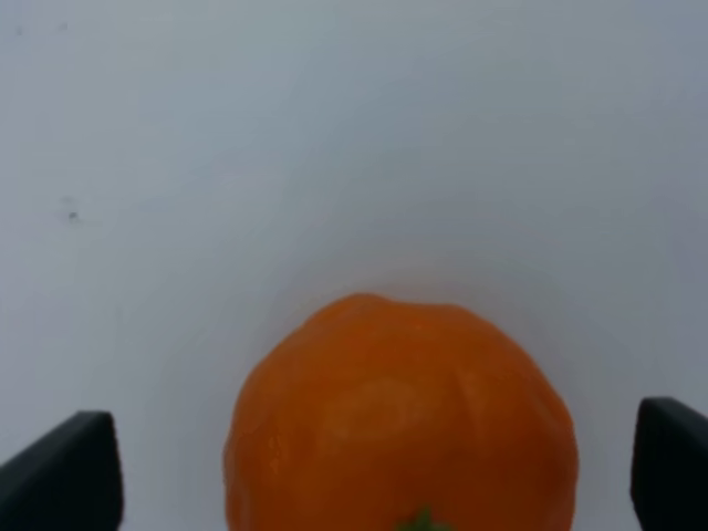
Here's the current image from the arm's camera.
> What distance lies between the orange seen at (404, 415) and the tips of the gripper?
0.007 m
